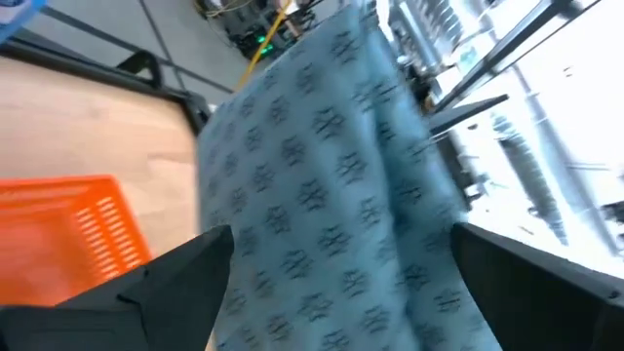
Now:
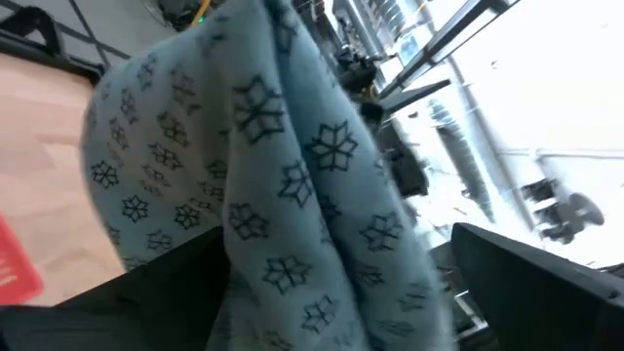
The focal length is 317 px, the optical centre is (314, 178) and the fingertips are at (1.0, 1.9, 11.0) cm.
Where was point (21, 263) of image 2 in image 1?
[142, 245]
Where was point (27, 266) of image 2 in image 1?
[146, 249]
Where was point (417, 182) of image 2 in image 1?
[474, 197]
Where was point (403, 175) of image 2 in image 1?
[460, 190]
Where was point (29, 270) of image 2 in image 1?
[147, 252]
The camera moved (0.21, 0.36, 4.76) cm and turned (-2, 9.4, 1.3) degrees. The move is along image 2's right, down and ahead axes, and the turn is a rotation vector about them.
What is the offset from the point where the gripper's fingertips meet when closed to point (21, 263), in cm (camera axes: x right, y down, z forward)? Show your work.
Match in image 1: (142, 245)
Lens distortion: small
With the camera's turn undone = (142, 245) rotated by (2, -9.4, -1.3) degrees = (71, 245)
Shift in x = 71 - 21 = 50 px
Pixels from centre = 71 - 314 = -243 px
Depth = (focal length * move right - pixels from centre * move ahead) / shift = (317 * 0.21 - (-243) * 4.76) / 50 = (66.57 - (-1156.68)) / 50 = 1223.25 / 50 = 24.5 cm
Right of the camera ~ -22.9 cm
Down from the camera ~ 6.7 cm
From the fingertips = (right, down, depth) - fingertips = (-22.9, 6.7, 24.5) - (1.0, 1.9, 11.0) = (-23.9, 4.8, 13.5) cm
Would closing now pinch that exact spot? no
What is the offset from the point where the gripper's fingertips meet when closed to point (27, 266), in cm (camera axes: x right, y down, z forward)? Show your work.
Match in image 1: (146, 249)
Lens distortion: small
With the camera's turn undone = (146, 249) rotated by (2, -9.4, -1.3) degrees = (76, 249)
Shift in x = 76 - 27 = 49 px
Pixels from centre = 76 - 314 = -238 px
Depth = (focal length * move right - pixels from centre * move ahead) / shift = (317 * 0.21 - (-238) * 4.76) / 49 = (66.57 - (-1132.88)) / 49 = 1199.45 / 49 = 24.5 cm
Right of the camera ~ -22.5 cm
Down from the camera ~ 6.9 cm
From the fingertips = (right, down, depth) - fingertips = (-22.5, 6.9, 24.5) - (1.0, 1.9, 11.0) = (-23.5, 5.0, 13.5) cm
Would closing now pinch that exact spot? no
